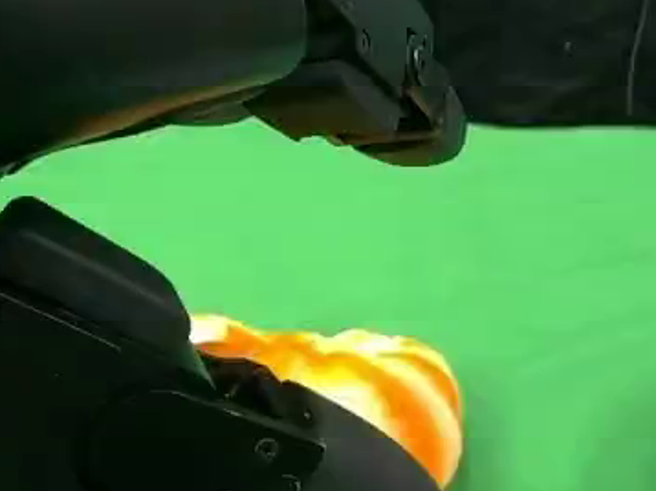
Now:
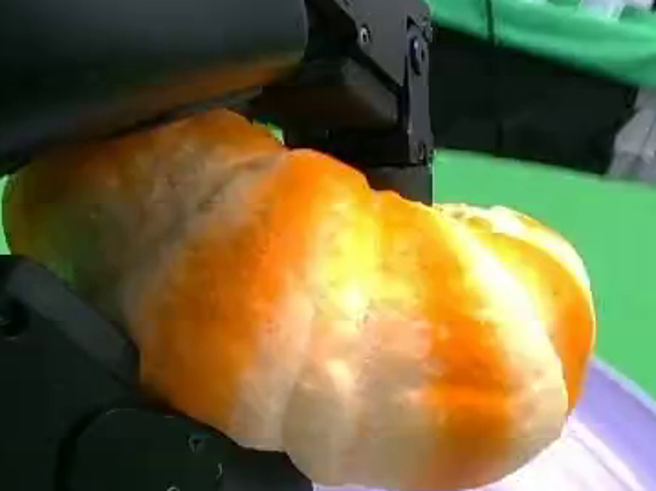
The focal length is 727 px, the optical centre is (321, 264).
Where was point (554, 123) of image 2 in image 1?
out of view
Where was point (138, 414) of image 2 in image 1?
on the gripper
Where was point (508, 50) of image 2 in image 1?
out of view
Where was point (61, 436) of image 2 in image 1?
on the gripper
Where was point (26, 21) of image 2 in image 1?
on the gripper
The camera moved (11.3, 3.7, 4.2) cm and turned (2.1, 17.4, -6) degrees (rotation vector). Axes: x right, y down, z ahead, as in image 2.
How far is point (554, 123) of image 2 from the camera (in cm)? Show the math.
In image 1: out of view, so can't triangulate
Depth by eye ≈ 84.0 cm
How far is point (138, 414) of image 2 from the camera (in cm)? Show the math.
In image 1: it moves with the camera, so can't triangulate
Depth by eye ≈ 8.9 cm
